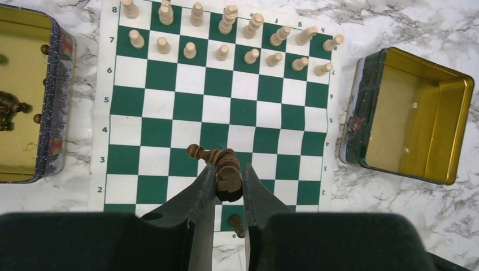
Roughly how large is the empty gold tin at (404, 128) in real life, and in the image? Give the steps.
True size ≈ 18.3 cm
Edge pixels: (394, 174), (420, 57)
Size in pixels = √((420 - 394)² + (174 - 57)²) = 120 px
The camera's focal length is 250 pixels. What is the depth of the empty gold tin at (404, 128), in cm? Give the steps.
Distance from the camera = focal length · true size / size in pixels = 250 · 18.3 / 120 = 38.1 cm
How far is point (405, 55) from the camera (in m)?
0.35
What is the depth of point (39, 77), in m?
0.28
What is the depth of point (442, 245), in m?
0.43
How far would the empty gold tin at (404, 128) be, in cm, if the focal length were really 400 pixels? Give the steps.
Distance from the camera = focal length · true size / size in pixels = 400 · 18.3 / 120 = 61.0 cm
